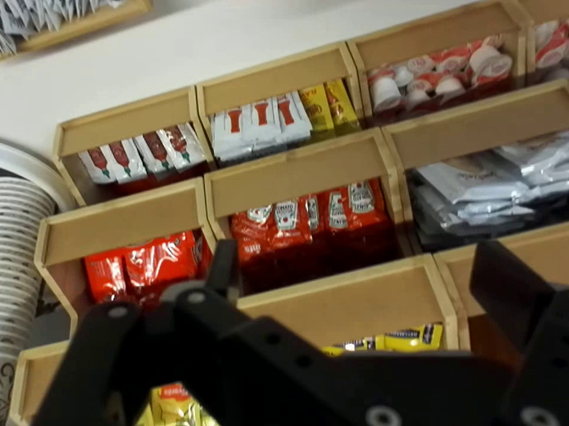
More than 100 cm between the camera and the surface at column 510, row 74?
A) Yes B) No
B) No
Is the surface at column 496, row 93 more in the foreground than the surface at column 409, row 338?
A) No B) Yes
A) No
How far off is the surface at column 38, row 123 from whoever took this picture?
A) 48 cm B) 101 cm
A) 48 cm
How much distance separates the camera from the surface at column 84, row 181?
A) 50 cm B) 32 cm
A) 50 cm
